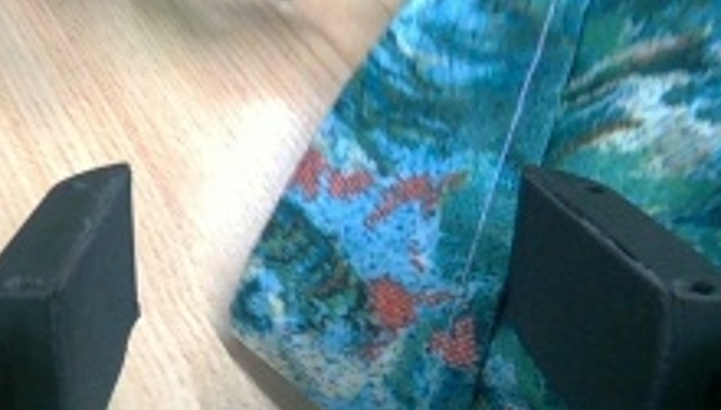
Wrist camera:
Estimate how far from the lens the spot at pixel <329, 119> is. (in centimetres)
approximately 13.2 cm
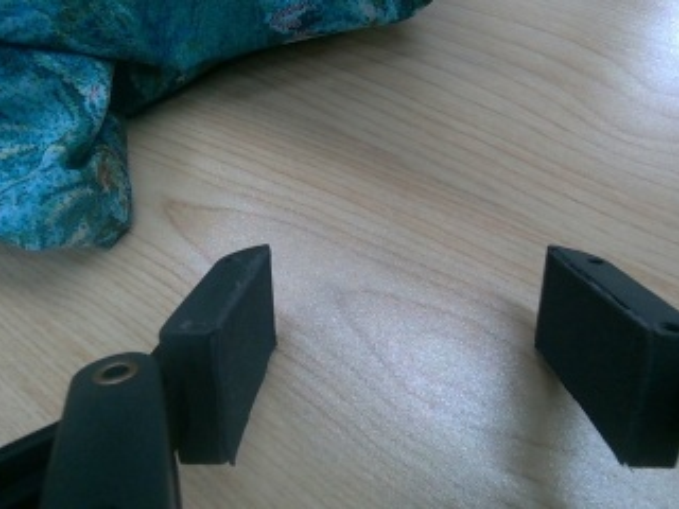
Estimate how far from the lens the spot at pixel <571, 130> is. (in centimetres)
approximately 13.8 cm
